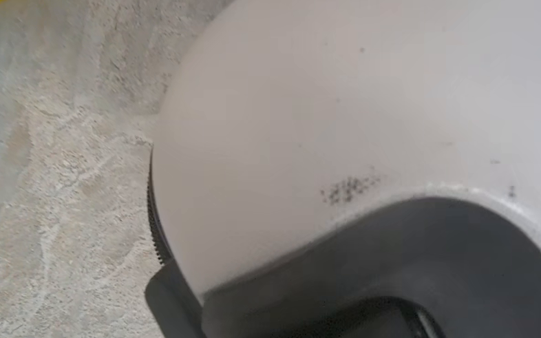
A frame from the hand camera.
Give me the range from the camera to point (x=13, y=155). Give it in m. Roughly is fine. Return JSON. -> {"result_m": 0.27}
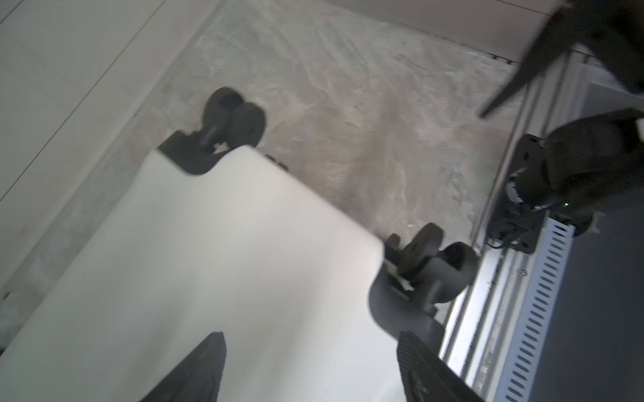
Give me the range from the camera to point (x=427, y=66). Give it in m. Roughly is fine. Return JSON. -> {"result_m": 0.47}
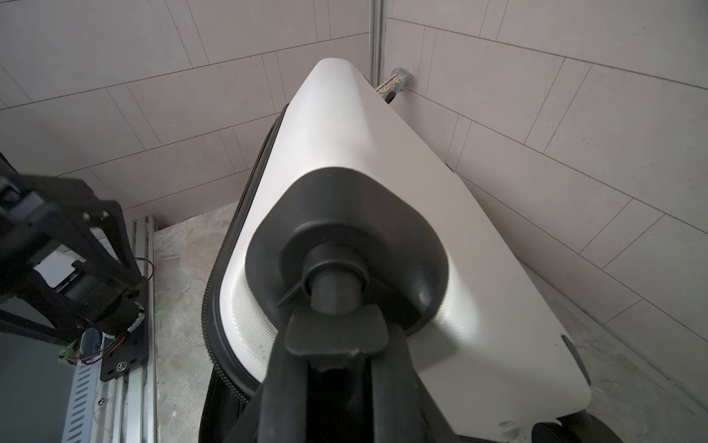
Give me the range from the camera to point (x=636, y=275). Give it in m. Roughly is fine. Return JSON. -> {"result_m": 0.39}
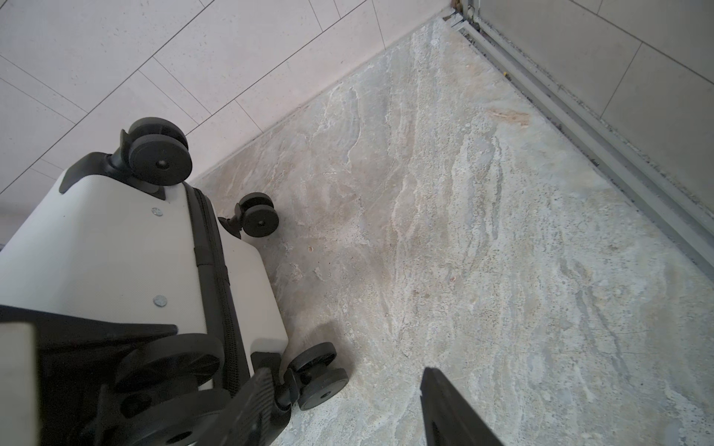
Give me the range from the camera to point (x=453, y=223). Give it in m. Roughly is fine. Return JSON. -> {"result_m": 0.30}
